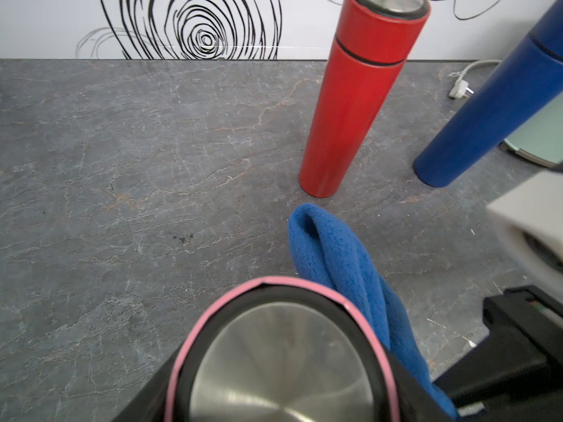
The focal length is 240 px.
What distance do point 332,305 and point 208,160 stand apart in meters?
0.334

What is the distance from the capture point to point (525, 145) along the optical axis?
406mm

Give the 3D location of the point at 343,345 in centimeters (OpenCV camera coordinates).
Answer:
(1.8, 3.7, 6.8)

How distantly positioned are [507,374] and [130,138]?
46.1 cm

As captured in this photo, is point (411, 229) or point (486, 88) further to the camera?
point (411, 229)

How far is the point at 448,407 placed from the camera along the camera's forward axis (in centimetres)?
9.9

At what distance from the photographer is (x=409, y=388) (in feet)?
0.218

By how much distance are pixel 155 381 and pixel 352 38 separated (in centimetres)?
22.4

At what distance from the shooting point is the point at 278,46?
50.7cm

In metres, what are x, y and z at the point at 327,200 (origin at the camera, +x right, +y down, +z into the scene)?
(0.069, -0.014, 0.356)

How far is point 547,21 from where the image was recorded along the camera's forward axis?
221mm

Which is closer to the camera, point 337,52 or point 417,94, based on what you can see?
point 337,52

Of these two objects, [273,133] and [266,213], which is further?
[273,133]

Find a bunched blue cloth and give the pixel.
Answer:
(339, 255)

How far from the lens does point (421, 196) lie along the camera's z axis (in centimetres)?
37.6

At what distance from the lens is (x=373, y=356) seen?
6.9 centimetres

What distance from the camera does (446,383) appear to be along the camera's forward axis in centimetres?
11.0

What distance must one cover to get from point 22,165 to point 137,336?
292 mm
